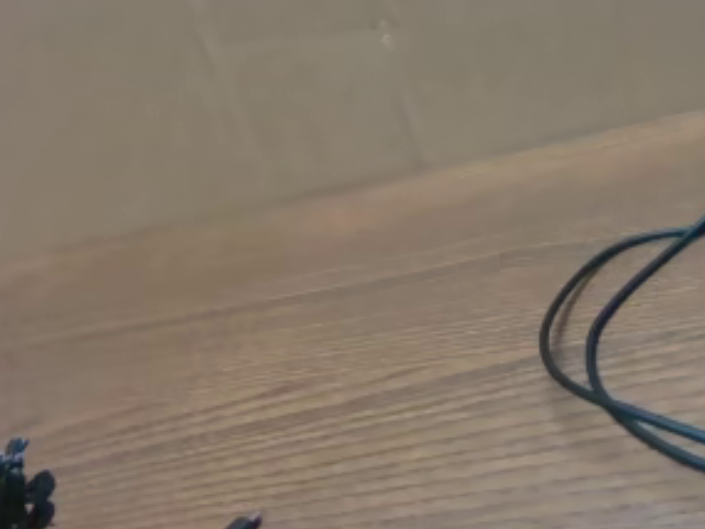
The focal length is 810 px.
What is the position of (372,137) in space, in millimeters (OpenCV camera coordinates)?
(18, -105, 654)

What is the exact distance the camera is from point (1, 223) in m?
0.80

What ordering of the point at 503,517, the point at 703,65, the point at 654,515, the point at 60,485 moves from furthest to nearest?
the point at 703,65 > the point at 60,485 > the point at 503,517 > the point at 654,515

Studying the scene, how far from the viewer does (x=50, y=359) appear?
0.60m

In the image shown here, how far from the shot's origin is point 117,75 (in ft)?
2.25

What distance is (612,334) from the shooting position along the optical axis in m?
0.40

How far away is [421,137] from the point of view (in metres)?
0.64

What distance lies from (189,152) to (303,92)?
12.4 cm

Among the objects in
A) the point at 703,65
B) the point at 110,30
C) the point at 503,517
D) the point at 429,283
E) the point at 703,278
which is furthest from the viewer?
the point at 110,30

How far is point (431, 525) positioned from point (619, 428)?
90mm

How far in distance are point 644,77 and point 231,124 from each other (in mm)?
337

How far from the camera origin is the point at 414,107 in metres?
0.63

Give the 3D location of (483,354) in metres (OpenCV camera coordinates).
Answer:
(0.070, 0.047, 0.423)

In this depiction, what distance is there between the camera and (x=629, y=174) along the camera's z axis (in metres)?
0.53

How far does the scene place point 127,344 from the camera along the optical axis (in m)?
0.58

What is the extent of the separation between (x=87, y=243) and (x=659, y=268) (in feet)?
1.79

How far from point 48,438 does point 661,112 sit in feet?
1.56

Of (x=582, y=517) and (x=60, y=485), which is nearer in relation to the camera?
(x=582, y=517)

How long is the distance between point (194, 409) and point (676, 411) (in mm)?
266

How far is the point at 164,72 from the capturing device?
671 millimetres

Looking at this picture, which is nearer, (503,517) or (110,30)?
(503,517)

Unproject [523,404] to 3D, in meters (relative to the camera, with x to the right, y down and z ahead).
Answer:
(0.081, 0.065, 0.380)
